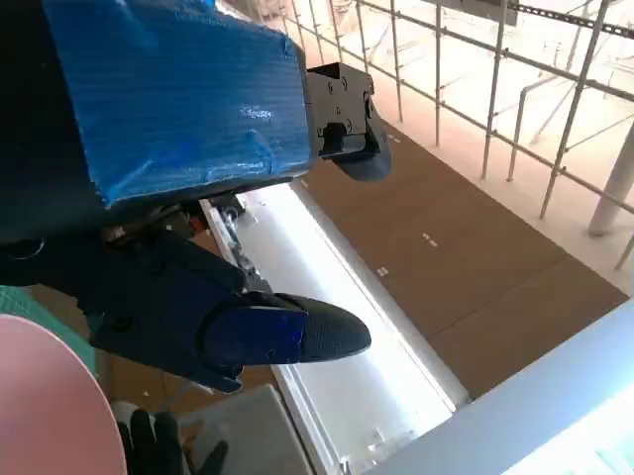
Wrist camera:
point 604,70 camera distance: 212.4 cm
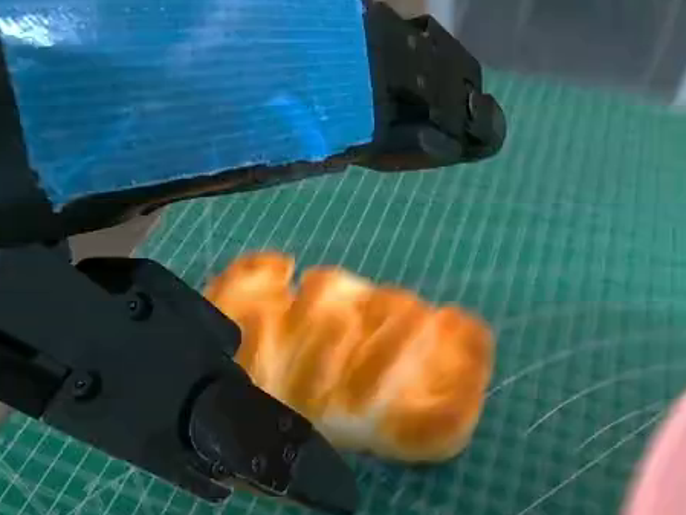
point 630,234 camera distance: 27.7 cm
